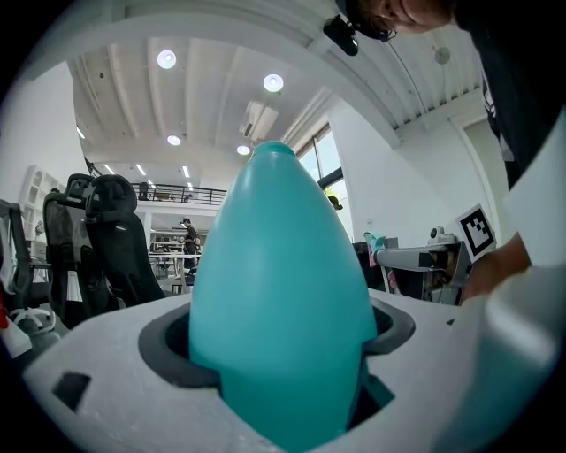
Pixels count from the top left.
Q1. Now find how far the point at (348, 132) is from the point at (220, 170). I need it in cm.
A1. approx. 536.8 cm

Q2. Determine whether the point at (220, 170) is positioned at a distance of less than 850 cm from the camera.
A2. yep

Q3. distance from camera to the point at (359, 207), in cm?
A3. approx. 251.1 cm

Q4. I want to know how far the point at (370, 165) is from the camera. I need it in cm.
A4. approx. 227.1 cm

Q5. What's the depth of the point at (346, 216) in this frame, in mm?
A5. approx. 3154 mm

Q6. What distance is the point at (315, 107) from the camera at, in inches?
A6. approx. 125.0 in

